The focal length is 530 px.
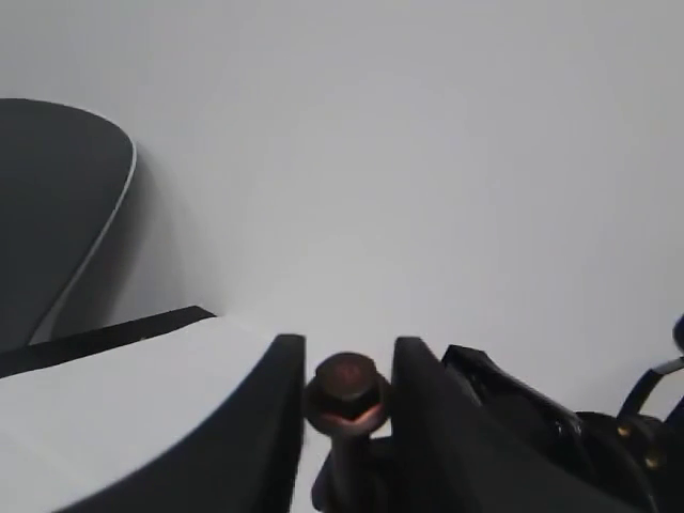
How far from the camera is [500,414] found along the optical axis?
0.566 ft

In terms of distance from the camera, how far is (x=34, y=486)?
43.6 centimetres

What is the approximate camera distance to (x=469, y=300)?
670 millimetres

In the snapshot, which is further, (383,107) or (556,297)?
(383,107)

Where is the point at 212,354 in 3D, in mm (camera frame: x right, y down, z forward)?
(-177, 164, 717)

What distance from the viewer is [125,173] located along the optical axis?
2.865 ft

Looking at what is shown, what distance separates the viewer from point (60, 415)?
1.734ft

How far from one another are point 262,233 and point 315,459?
0.37m

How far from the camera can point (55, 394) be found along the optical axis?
55.6cm

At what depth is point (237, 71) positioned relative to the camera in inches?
31.70

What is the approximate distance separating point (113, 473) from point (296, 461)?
441 millimetres

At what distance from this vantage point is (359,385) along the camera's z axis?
0.11 m

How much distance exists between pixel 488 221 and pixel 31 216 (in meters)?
0.76

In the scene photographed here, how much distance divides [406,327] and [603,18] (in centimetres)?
43.0

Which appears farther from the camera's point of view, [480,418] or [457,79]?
[457,79]

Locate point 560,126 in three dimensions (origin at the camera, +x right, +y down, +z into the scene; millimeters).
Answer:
(242, -119, 591)

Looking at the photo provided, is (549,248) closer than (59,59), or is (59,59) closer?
(549,248)

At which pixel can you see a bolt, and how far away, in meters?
[344,390], 0.106 meters
